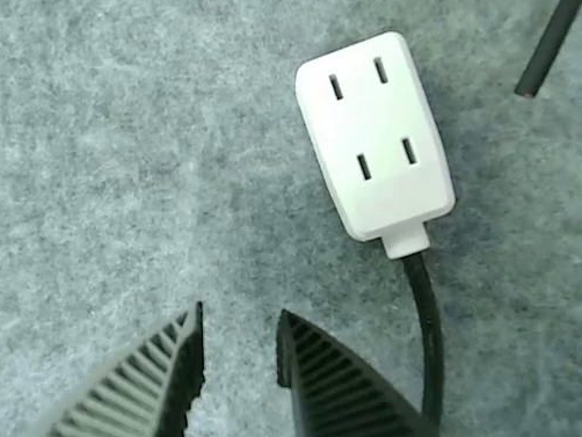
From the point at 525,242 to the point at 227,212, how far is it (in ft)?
0.256

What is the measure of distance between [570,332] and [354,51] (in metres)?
0.091

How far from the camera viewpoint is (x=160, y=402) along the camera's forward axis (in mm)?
89

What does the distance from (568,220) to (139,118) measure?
0.116 metres

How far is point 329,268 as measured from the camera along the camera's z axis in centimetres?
14.2

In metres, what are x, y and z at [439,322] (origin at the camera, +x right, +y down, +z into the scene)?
(0.037, 0.026, 0.134)

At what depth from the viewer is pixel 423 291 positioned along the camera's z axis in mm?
134

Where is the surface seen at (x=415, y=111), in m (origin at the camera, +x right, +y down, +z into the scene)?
(0.029, -0.025, 0.125)

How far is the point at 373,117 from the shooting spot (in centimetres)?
12.5

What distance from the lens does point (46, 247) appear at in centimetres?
14.2

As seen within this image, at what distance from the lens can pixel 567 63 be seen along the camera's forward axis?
14.2cm

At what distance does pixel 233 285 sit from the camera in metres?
0.141

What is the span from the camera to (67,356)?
142 mm

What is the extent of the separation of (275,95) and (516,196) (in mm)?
68

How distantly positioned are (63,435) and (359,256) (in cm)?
8.5

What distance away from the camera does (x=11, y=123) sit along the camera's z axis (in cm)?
14.3

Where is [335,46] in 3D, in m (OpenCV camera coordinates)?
(0.012, -0.045, 0.142)
